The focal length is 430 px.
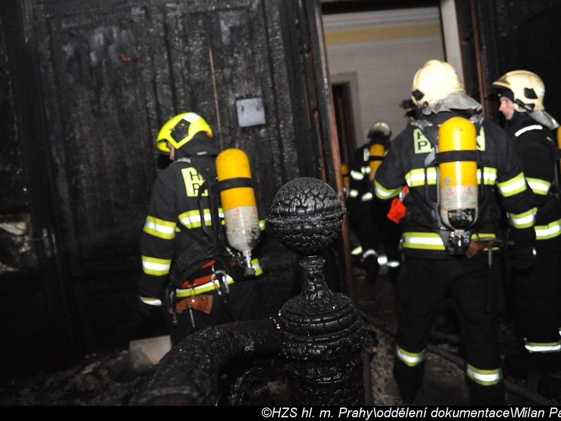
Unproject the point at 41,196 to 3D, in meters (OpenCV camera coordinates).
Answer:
(-2.32, -0.13, 4.24)

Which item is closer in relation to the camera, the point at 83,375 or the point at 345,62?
the point at 83,375

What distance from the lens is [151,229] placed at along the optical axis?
271 cm

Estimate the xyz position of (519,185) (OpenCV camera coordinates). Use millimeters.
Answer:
(1481, -154, 2668)

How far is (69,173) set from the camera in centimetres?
433

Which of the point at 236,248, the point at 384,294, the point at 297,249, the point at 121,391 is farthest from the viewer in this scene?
the point at 384,294

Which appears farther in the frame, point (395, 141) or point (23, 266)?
point (23, 266)

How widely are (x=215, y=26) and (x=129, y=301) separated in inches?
112

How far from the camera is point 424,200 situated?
2733 mm

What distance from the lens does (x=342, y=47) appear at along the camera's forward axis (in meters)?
8.44

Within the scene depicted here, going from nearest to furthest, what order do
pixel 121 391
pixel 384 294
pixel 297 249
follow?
pixel 297 249 → pixel 121 391 → pixel 384 294

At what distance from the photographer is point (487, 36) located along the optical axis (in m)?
4.38

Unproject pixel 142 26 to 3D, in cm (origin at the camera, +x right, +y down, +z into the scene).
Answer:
(-133, -178, 421)

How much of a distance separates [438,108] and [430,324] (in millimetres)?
1410

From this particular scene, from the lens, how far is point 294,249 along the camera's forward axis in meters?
1.15

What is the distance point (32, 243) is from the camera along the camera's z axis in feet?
14.0

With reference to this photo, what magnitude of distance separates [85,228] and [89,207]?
22cm

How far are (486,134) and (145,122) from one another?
3109 mm

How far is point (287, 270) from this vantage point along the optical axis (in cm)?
439

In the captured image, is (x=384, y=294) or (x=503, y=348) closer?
(x=503, y=348)

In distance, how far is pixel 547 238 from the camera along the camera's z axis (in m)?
3.25

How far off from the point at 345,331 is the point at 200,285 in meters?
1.88

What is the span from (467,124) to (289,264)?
2418 mm
